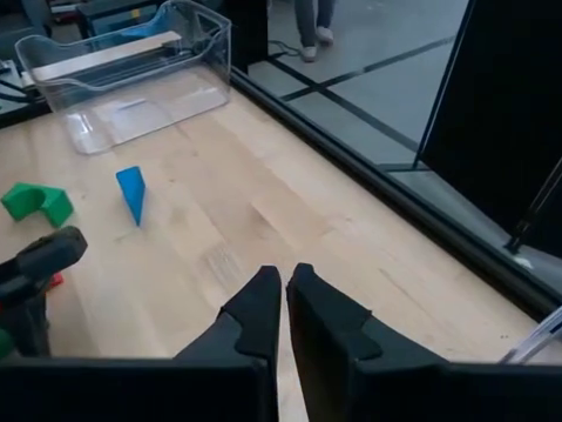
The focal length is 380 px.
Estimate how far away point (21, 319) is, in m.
0.25
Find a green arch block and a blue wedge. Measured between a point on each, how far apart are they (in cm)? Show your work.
Green arch block: at (35, 203), depth ~ 40.6 cm
Blue wedge: at (133, 191), depth ~ 39.5 cm
Difference in the image plane ~ 11.0 cm
Depth difference = 40.6 - 39.5 = 1.1 cm
Total distance = sqrt(difference in the image plane**2 + depth difference**2) = sqrt(11.0**2 + 1.1**2) = 11.1 cm
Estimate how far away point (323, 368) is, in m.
0.07
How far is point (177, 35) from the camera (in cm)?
64.1
